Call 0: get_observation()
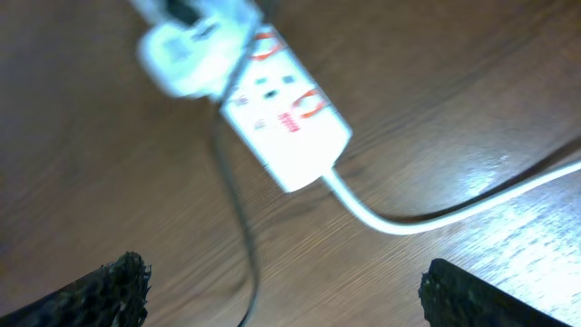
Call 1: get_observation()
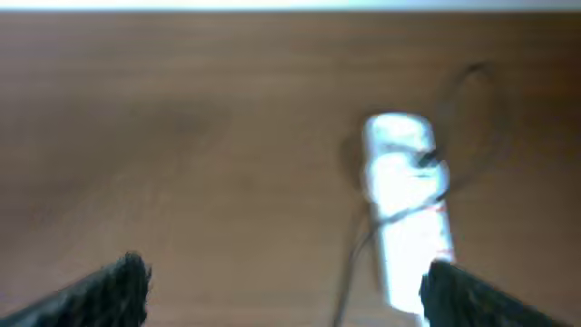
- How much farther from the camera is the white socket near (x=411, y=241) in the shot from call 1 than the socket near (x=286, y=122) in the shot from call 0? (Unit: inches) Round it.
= 3
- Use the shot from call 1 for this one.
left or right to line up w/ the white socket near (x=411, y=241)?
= right
